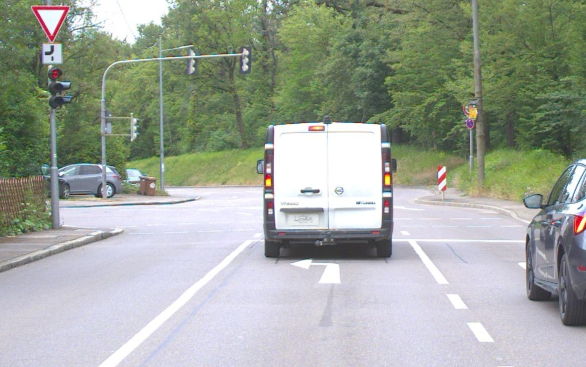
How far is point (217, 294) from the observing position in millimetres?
19084

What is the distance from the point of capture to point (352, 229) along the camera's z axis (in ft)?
78.9

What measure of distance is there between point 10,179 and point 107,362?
20.4 m

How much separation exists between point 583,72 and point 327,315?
45837mm

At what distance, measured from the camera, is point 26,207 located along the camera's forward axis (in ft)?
104

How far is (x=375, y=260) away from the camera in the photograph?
2538 cm

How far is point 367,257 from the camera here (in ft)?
85.8

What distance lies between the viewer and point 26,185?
104ft

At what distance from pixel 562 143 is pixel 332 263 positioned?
37.6 metres

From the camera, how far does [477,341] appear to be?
14193 millimetres

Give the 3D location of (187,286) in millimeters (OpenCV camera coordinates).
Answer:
(-1242, 1203, 20163)

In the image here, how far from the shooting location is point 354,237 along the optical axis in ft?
78.6

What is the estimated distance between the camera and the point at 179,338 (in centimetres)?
1436

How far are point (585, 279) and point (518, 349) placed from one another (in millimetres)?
1162

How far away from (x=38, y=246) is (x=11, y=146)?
6.14m

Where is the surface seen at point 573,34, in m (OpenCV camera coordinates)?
(10.09, -5.31, 61.36)

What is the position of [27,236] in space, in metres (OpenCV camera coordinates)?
(-4.84, 0.95, 31.40)
